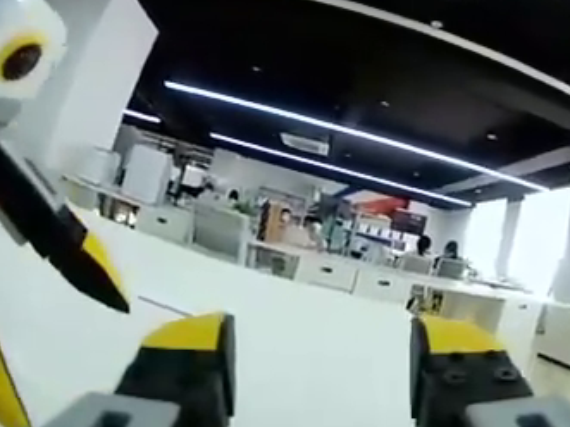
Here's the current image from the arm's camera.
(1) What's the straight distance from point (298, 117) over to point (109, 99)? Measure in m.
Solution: They're about 2.516 metres apart.
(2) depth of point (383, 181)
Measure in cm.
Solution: 479.7 centimetres, roughly.
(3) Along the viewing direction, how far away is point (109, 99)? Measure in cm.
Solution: Its depth is about 323.8 centimetres.
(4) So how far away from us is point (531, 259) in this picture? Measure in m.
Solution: 4.223 metres.
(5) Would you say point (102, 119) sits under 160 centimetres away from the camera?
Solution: no
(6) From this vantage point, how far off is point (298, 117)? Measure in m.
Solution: 4.763 metres.
